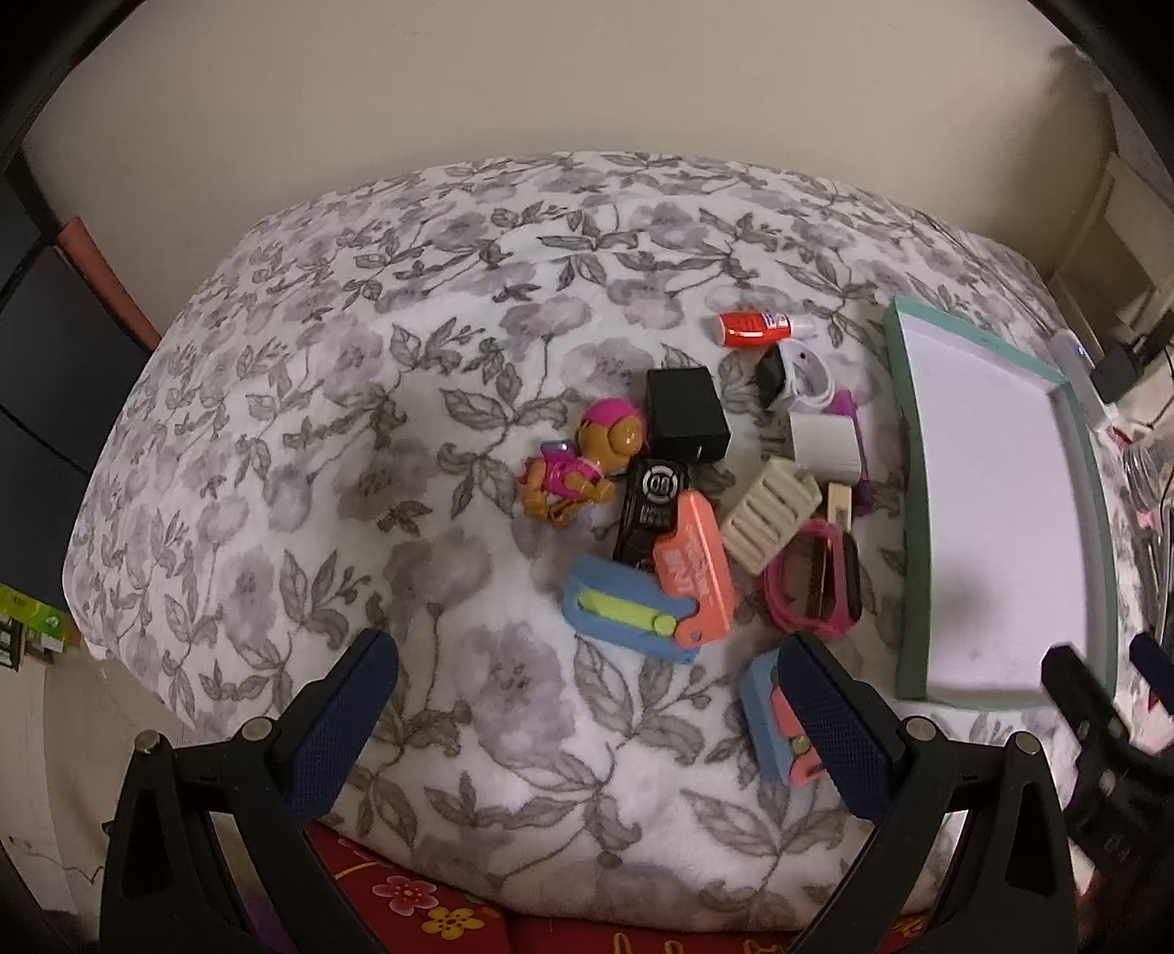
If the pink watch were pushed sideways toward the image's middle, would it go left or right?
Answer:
Left.
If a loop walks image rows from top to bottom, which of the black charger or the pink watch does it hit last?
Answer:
The pink watch.
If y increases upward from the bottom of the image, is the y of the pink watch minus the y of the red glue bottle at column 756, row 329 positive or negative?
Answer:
Negative.
